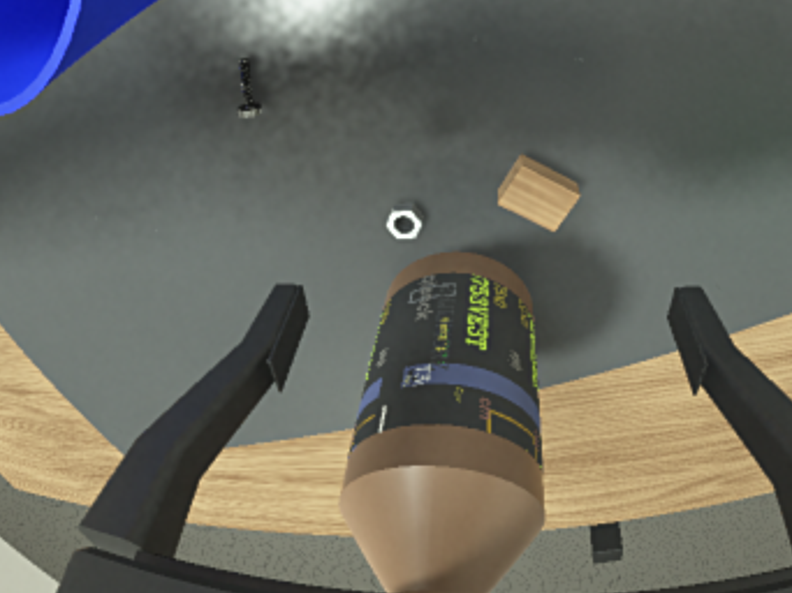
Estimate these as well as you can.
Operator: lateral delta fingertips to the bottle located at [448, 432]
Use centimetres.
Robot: left 1.1 cm
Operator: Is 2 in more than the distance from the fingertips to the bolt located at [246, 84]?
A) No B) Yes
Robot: A
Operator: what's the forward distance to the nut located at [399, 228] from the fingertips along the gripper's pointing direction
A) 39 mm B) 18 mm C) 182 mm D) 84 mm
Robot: D
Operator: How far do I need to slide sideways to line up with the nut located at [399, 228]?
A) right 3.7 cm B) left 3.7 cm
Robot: B
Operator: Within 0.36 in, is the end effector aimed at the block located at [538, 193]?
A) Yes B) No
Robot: B
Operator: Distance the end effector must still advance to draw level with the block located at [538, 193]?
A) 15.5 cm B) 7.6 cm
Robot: B
